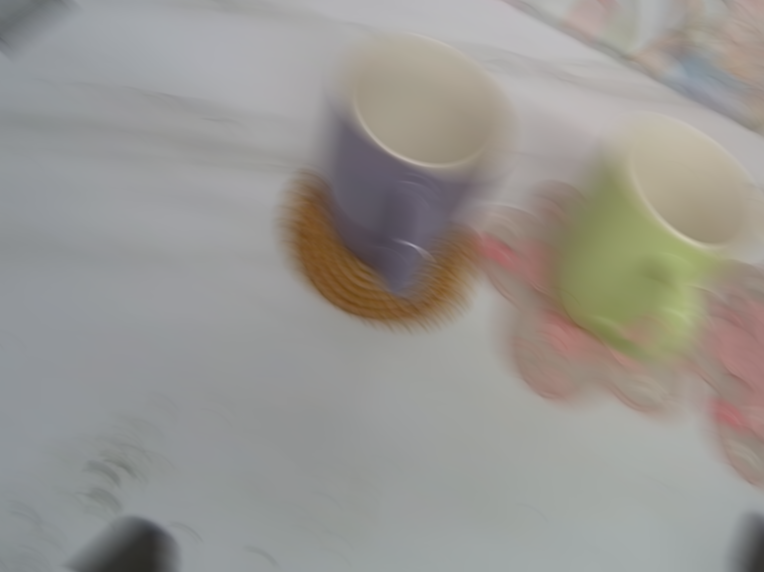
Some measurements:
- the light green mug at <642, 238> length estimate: 4.7 in.
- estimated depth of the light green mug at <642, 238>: 11.0 in.
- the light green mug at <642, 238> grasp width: 3.0 in.
